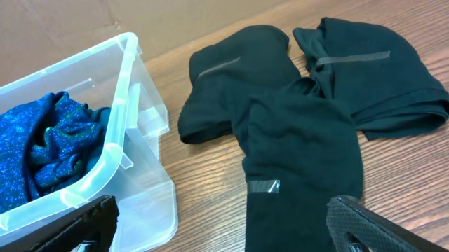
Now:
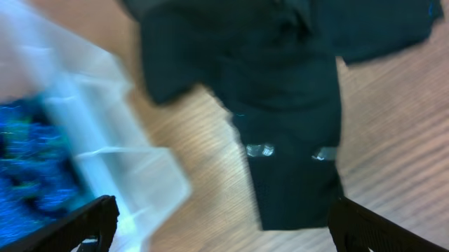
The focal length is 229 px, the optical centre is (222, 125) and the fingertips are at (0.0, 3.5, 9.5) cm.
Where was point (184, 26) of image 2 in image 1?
[228, 82]
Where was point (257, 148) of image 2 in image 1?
[262, 184]
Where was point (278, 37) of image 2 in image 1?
[305, 91]
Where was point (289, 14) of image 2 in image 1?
[313, 80]
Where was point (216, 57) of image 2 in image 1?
[245, 102]
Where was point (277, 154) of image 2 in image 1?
[282, 192]
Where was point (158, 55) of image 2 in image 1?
[200, 98]
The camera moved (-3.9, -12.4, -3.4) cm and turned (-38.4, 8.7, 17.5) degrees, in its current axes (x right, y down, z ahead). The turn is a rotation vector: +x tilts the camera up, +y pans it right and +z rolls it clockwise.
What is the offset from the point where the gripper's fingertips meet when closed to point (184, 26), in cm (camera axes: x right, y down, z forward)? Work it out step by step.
Same point in image 1: (228, 82)
Lens distortion: small
Corrected for the turn = (228, 82) rotated by (38.4, -8.7, -17.5) degrees = (134, -131)
Parallax in y = -131 - 26 = -157 px
Pixels from centre = -131 - 125 = -256 px
Depth = (focal length · move down - pixels from centre · move ahead) / parallax = (229 · (-12.4) - (-256) · (-3.4)) / (-157) = (-2839.6 - 870.4) / (-157) = -3710 / (-157) = 23.6 cm
Right of the camera = (x - centre x) · depth / focal length = (184 - 222) · 23.6 / 229 = -3.9 cm
Down from the camera = (y - centre y) · depth / focal length = (26 - 125) · 23.6 / 229 = -10.2 cm
Offset = (right, down, depth) - fingertips = (-3.9, -10.2, 23.6) - (0.0, 3.5, 9.5) = (-3.9, -13.7, 14.1) cm
Between the fingers? no
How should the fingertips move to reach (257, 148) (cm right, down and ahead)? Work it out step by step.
Same point in image 1: (262, 184)
Lens distortion: small
Corrected for the turn = (262, 184) rotated by (38.4, -8.7, -17.5) degrees = (219, 15)
Parallax in y = 15 - 148 = -133 px
Pixels from centre = 15 - 125 = -110 px
Depth = (focal length · move down - pixels from centre · move ahead) / parallax = (229 · (-12.4) - (-110) · (-3.4)) / (-133) = (-2839.6 - 374) / (-133) = -3213.6 / (-133) = 24.2 cm
Right of the camera = (x - centre x) · depth / focal length = (257 - 222) · 24.2 / 229 = 3.7 cm
Down from the camera = (y - centre y) · depth / focal length = (148 - 125) · 24.2 / 229 = 2.4 cm
Offset = (right, down, depth) - fingertips = (3.7, 2.4, 24.2) - (0.0, 3.5, 9.5) = (3.7, -1.1, 14.7) cm
Between the fingers? no
